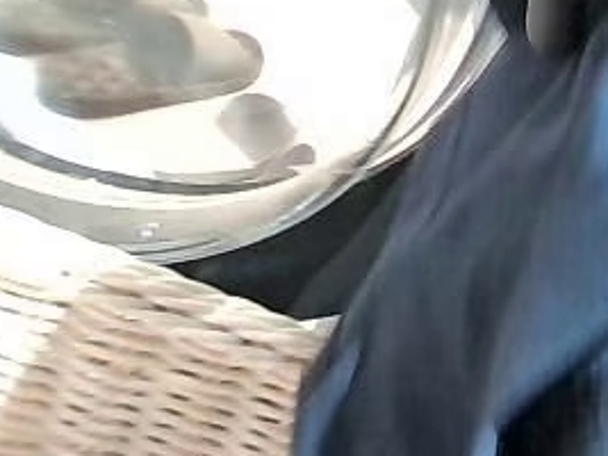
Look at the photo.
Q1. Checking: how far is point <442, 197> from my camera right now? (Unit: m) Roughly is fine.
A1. 0.16 m

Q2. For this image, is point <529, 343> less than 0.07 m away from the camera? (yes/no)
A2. No

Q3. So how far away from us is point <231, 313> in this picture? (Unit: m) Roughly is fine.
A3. 0.22 m

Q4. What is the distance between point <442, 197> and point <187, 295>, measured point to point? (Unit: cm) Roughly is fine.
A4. 9 cm

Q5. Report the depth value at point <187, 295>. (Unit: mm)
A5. 215 mm

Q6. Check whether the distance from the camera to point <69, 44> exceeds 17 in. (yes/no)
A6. No

